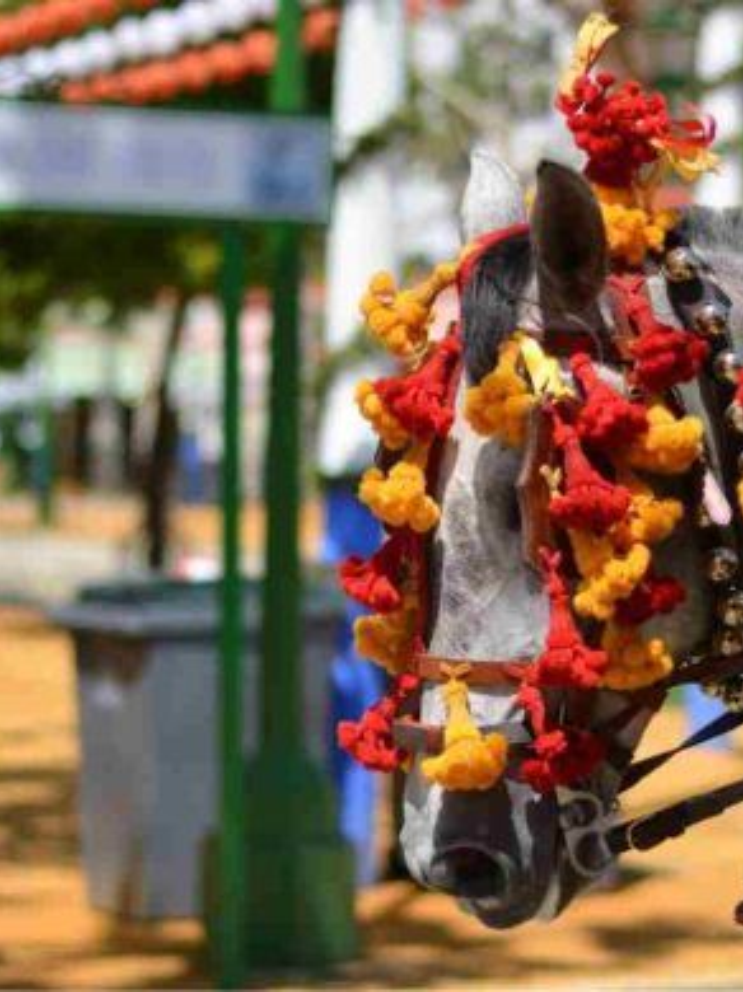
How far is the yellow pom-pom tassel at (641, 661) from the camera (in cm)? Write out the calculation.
Edge pixels: (606, 655), (672, 656)
True span ≈ 9.3 cm
Span in pixels = √((672 - 606)² + (656 - 655)²) = 66 px
Focal length ≈ 2610 px
Distance from the camera = focal length · true span / span in pixels = 2610 · 9.3 / 66 = 367.8 cm
